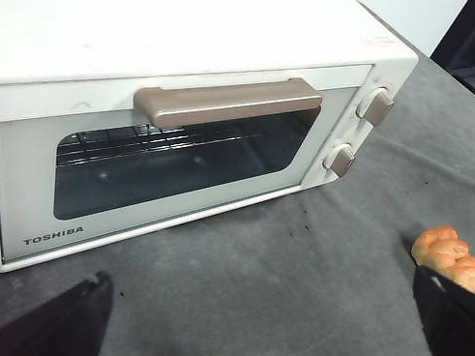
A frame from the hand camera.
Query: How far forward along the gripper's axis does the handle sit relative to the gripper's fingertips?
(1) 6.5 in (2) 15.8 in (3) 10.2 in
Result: 1
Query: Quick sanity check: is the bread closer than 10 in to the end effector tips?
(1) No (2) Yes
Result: 1
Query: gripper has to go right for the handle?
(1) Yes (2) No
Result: 2
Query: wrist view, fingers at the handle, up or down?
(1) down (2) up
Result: 2
